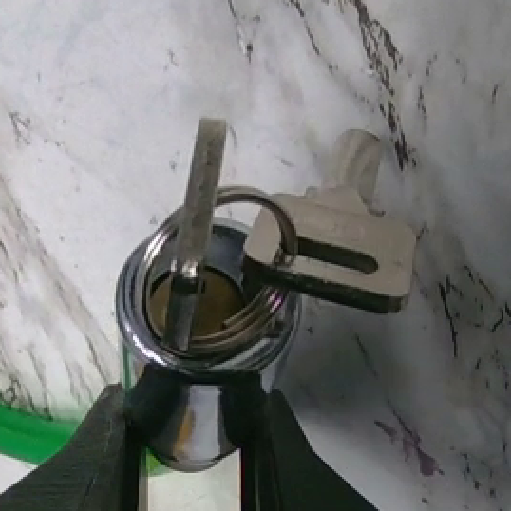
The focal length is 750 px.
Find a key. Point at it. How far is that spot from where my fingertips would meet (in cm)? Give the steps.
Where the fingertips would meet: at (202, 405), depth ≈ 14.9 cm
Key: at (354, 263), depth ≈ 9.6 cm
Forward = object depth − fingertip depth = 9.6 − 14.9 = -5.3 cm
Right of the fingertips ≈ 2.2 cm
Down from the fingertips ≈ -2.5 cm
Straight-line distance = √(forward² + right² + down²) = √((-5.3)² + 2.2² + (-2.5)²) = 6.3 cm
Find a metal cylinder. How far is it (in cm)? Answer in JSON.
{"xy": [194, 405], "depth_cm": 11.2}
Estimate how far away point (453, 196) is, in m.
0.111
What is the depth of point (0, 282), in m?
0.190
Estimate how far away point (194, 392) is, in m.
0.109
